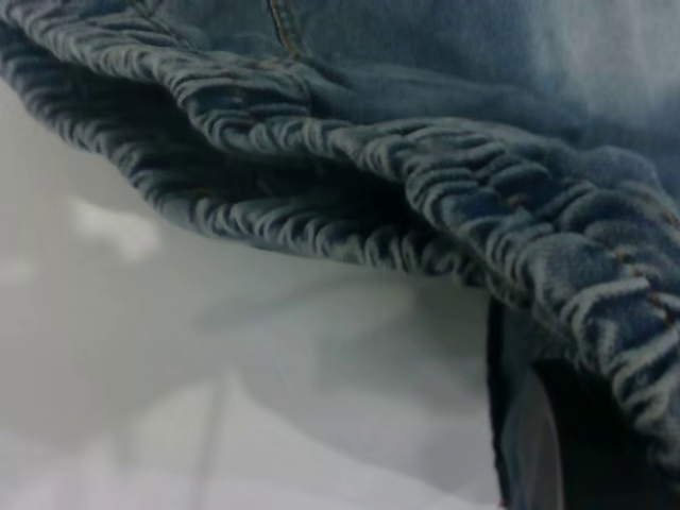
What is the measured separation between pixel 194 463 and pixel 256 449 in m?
0.026

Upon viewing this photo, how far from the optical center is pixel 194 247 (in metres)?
0.267

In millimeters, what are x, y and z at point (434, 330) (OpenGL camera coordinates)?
(42, -34, -316)

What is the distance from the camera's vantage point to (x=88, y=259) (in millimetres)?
251

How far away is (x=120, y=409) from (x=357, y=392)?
10.3 cm

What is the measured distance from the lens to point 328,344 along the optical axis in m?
0.294

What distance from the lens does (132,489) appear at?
26.1 cm

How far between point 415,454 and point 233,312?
116 millimetres

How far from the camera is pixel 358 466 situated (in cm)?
30.3

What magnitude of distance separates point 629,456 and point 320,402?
20.7 cm

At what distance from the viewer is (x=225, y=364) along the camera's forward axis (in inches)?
10.81

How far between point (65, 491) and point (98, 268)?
0.086 meters

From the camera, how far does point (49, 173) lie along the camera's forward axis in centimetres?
24.4

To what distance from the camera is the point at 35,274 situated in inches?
9.58

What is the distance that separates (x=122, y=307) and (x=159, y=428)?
5.2 cm

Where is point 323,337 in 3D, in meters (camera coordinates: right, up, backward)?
(-0.011, -0.034, -0.293)

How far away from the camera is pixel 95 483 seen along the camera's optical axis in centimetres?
25.5

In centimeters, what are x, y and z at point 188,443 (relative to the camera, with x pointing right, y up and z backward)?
(-6.5, -7.5, -27.0)
